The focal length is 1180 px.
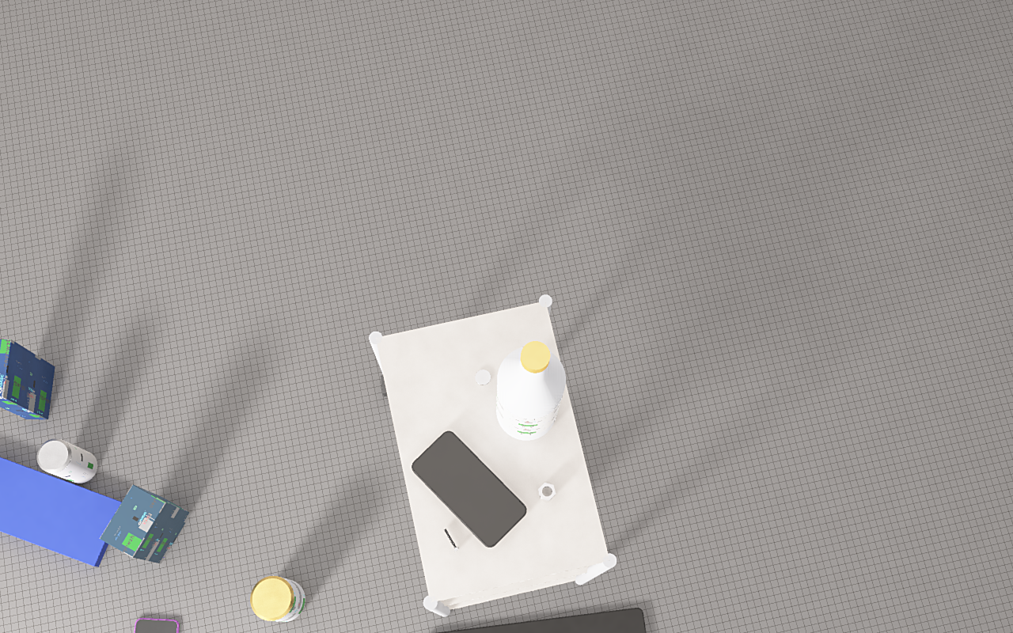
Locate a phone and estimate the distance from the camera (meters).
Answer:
(469, 489), 1.451 meters

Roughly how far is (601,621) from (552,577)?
0.260 metres

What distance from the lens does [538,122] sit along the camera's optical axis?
2.115 m

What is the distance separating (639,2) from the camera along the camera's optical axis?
2.181m

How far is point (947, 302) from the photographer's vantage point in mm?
2037

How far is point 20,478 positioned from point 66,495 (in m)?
0.082

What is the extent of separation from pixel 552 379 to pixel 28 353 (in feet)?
3.294

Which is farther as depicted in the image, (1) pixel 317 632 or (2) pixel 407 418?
(1) pixel 317 632

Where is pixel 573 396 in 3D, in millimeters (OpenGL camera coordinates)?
(112, -134, -1985)

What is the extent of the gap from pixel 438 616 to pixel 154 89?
3.465 feet

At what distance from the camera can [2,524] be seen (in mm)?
1893

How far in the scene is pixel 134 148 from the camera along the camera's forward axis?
2091 mm

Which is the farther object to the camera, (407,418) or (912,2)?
(912,2)

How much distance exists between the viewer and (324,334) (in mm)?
2007

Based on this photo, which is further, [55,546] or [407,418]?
[55,546]

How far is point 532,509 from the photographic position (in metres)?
1.454

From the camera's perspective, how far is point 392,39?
84.81 inches

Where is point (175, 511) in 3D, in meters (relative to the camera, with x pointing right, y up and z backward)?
(-0.515, -0.304, -1.838)
